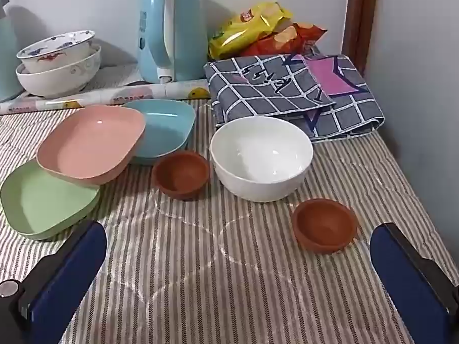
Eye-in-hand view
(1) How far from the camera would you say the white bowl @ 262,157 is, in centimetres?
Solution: Around 40.8 centimetres.
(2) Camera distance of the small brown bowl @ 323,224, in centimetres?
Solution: 33.2 centimetres, roughly.
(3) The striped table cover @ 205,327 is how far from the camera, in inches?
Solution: Depth: 9.8 inches.
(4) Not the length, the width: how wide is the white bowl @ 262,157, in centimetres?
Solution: Maybe 11.8 centimetres.
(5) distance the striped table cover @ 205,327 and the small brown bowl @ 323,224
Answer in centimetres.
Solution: 17.0 centimetres
